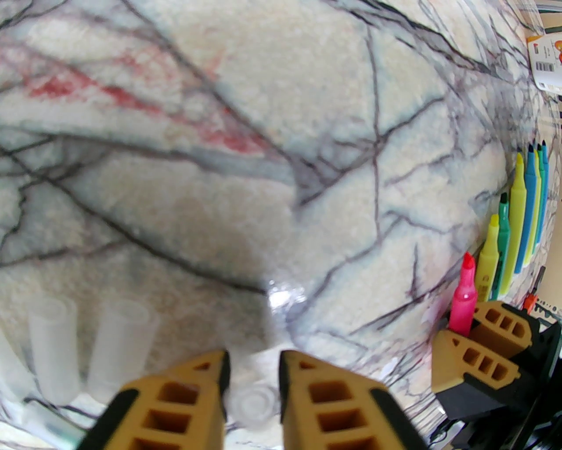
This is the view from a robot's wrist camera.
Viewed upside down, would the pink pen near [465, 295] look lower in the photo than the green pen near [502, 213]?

No

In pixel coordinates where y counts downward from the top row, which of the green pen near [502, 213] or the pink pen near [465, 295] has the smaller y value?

The green pen

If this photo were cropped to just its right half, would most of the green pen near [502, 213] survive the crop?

Yes

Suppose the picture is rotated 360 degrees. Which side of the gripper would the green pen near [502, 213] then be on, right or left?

Right

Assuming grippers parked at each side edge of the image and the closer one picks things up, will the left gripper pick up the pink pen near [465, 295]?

No

